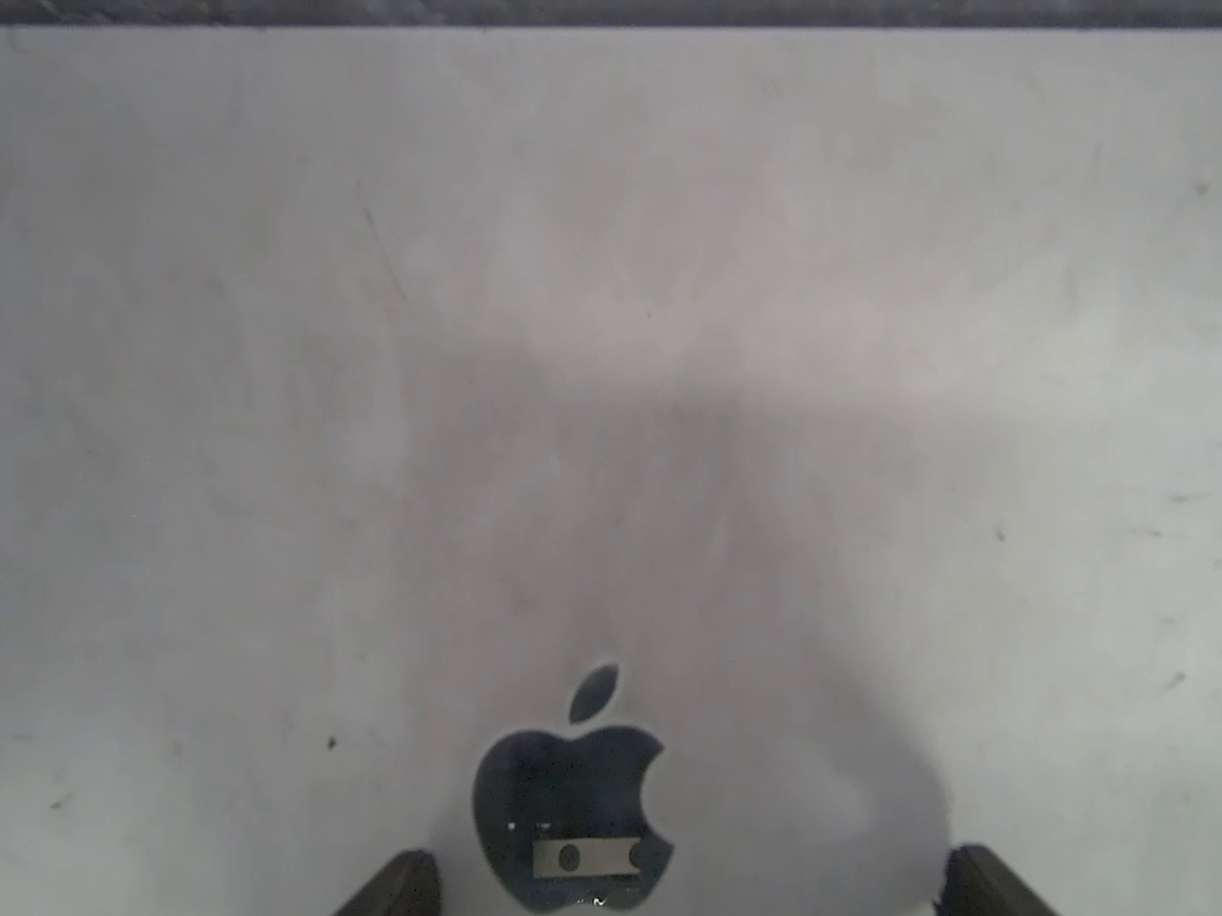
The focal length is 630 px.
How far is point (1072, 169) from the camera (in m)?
0.087
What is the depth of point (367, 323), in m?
0.087
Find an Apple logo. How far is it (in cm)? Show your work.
Location: (572, 845)
Edge pixels: (476, 826), (644, 816)
Size in pixels = √((644 − 476)² + (826 − 816)²) = 168 px
Actual size ≈ 2.6 cm
Distance from the camera = focal length × actual size ÷ size in pixels = 630 × 2.6 ÷ 168 = 9.8 cm
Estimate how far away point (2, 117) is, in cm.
8.1
